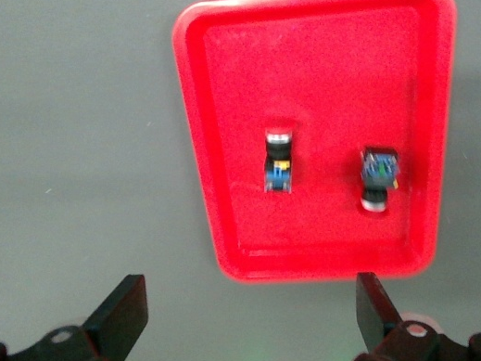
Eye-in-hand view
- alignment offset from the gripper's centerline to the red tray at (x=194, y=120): left 3.0 in, then up 3.4 in
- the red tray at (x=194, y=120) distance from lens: 15.2 in
